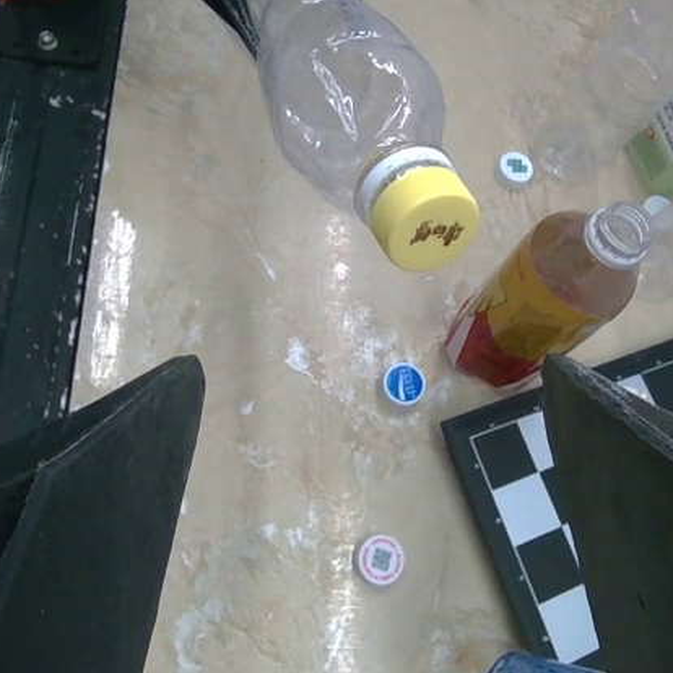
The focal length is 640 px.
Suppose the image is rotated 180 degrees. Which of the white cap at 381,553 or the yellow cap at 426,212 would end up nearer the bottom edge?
the yellow cap
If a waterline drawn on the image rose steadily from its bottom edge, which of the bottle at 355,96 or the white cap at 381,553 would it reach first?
the white cap
